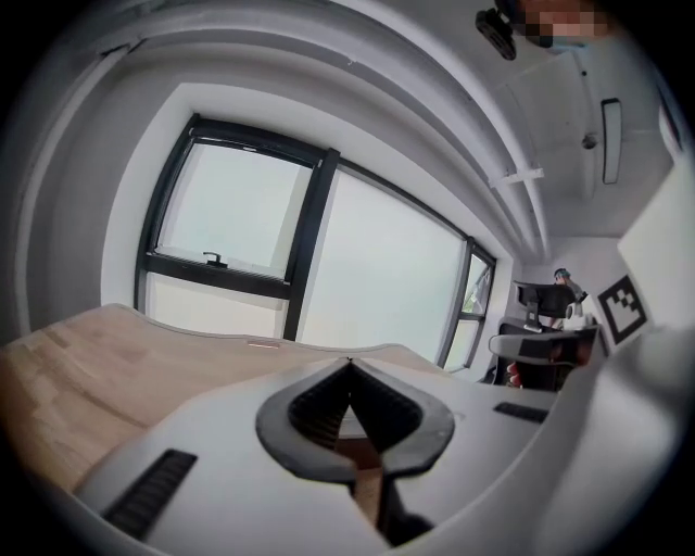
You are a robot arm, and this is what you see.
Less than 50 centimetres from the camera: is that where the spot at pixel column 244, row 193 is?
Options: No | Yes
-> No
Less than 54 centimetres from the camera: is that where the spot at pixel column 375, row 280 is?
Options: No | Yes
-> No
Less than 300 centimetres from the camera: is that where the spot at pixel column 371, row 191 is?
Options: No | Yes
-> Yes
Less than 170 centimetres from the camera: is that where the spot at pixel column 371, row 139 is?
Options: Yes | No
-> Yes
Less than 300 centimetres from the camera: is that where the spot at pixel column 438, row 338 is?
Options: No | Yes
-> Yes
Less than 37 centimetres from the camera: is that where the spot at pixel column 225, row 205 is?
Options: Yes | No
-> No
